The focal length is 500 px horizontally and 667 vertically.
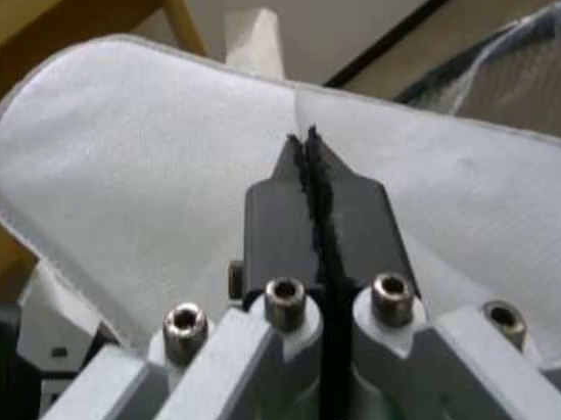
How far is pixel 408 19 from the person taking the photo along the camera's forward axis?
204.4 cm

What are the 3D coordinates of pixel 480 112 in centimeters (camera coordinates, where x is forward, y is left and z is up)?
(19.6, -7.8, 2.9)

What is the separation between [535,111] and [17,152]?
0.20m

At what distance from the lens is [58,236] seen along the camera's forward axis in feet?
0.58

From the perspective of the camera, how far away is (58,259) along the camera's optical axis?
173 mm

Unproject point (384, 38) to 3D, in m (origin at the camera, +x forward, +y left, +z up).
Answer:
(2.027, -0.424, 0.530)

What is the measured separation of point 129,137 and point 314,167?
8.5 centimetres

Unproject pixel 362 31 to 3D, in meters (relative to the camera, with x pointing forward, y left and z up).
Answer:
(2.001, -0.328, 0.546)

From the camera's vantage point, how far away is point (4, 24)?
1294mm

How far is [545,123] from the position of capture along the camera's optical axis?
18.1 cm

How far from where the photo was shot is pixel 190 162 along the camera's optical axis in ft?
0.59

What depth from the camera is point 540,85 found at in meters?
0.18

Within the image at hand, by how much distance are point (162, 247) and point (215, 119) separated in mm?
42

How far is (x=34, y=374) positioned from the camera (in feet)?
0.57

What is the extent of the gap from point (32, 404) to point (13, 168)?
0.07 m

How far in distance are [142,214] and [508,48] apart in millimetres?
142

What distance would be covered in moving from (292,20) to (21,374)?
185.4 centimetres

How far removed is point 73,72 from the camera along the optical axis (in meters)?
0.21
